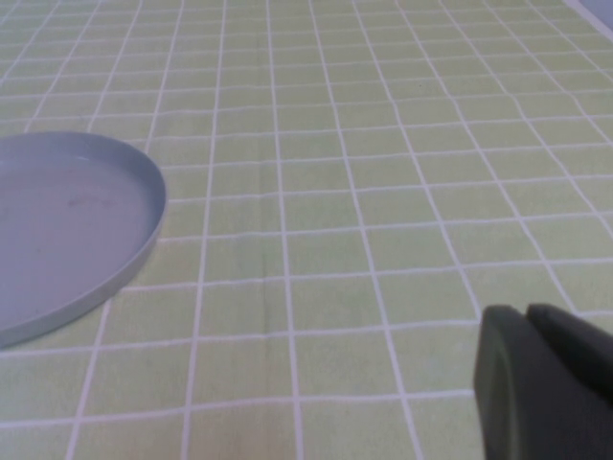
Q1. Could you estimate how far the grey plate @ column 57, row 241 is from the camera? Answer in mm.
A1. Somewhere near 356 mm.

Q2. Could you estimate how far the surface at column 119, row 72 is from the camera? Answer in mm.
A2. Somewhere near 519 mm.

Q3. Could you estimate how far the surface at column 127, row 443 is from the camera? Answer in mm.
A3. Somewhere near 259 mm.

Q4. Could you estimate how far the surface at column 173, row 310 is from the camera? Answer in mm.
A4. Somewhere near 315 mm.

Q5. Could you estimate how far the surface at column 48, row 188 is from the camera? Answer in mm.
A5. Somewhere near 395 mm.

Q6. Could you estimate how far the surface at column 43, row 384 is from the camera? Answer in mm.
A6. Somewhere near 282 mm.

